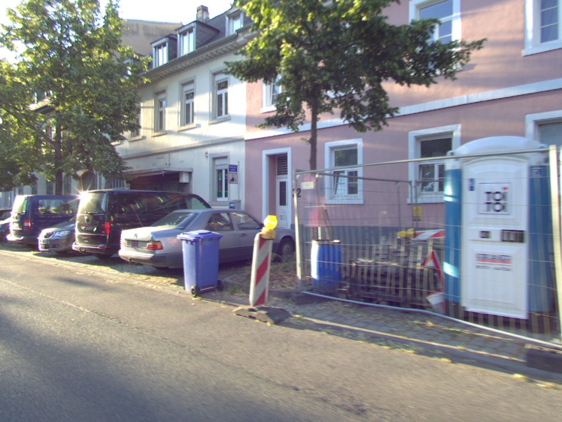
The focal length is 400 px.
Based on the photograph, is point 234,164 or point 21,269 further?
point 234,164

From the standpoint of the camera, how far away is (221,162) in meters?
17.6

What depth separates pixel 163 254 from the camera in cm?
792

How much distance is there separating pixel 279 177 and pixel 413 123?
581 cm

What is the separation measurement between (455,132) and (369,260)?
21.2 ft

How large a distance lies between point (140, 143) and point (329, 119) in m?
12.1

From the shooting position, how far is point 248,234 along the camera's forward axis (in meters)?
9.52

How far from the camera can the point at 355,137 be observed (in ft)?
43.1

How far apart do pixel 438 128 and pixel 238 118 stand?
8283 millimetres

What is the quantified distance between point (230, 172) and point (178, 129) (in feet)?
16.7

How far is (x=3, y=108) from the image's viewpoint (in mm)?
17114

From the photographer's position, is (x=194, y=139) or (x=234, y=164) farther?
(x=194, y=139)

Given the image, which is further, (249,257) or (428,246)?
(249,257)

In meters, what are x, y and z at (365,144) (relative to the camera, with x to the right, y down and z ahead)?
(2.70, -2.09, 12.90)

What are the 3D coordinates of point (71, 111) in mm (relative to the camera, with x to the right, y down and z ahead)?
(-8943, -4120, 16680)

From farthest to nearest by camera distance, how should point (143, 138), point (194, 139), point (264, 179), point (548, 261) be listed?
1. point (143, 138)
2. point (194, 139)
3. point (264, 179)
4. point (548, 261)

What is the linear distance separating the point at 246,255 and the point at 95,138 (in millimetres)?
10081

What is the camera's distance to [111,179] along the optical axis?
2059 centimetres

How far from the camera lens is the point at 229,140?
16861 millimetres

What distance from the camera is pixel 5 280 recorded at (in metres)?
8.40

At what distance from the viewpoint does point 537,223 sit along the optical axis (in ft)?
15.9

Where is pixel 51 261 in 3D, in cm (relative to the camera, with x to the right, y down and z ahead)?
(-670, 142, 1151)

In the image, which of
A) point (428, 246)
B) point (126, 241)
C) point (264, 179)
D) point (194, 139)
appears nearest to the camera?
point (428, 246)
